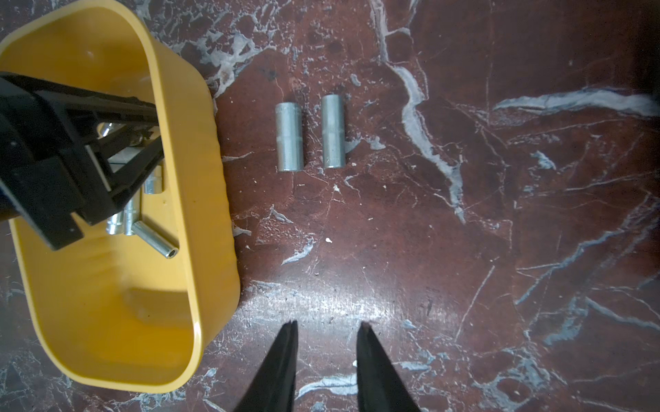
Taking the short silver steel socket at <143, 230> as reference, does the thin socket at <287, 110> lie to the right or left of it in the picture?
Right
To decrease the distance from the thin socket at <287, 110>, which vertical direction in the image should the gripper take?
Up
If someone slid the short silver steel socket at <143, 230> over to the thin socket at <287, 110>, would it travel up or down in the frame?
Up
